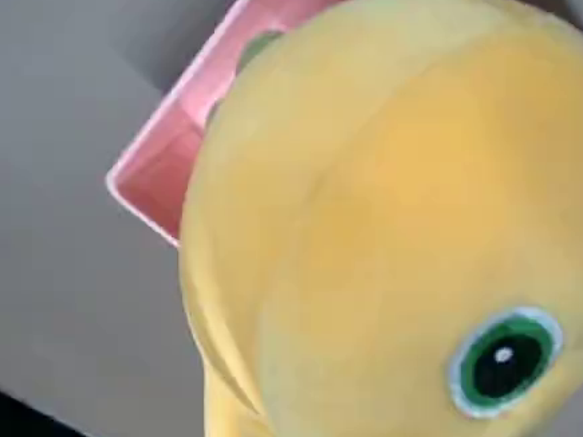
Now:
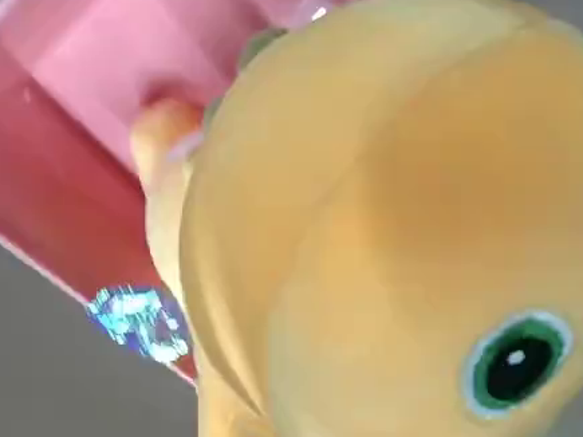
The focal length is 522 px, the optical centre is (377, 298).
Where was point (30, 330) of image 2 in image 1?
[186, 350]
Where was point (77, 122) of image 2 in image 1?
hidden
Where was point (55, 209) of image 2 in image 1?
hidden
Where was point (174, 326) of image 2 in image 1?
hidden
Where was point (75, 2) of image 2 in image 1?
[231, 60]
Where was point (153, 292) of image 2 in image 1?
hidden
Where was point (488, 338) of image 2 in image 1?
moved
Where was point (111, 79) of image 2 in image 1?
hidden
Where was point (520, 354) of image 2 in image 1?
moved
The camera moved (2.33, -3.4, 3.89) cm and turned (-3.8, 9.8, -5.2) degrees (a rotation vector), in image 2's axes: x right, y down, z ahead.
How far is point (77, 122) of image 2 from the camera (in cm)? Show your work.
Match in image 1: hidden, so can't triangulate
Depth ≈ 34.4 cm
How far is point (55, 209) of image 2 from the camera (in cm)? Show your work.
Match in image 1: hidden, so can't triangulate
Depth ≈ 31.6 cm
